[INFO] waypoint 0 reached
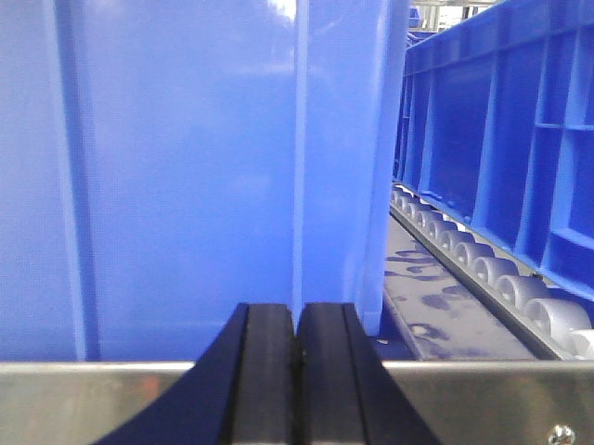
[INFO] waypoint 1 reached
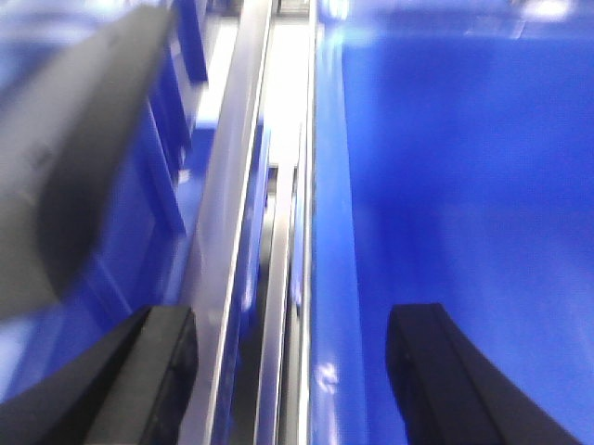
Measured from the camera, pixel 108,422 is 0.078 metres away.
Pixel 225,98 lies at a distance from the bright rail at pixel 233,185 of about 0.126 metres.
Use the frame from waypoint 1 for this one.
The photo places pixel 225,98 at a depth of 0.460 metres.
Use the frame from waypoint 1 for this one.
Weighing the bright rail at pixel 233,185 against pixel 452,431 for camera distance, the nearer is pixel 452,431.
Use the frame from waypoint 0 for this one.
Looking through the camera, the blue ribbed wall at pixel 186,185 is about 0.181 metres away.
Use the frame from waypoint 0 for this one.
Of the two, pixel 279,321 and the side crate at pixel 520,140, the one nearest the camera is pixel 279,321.
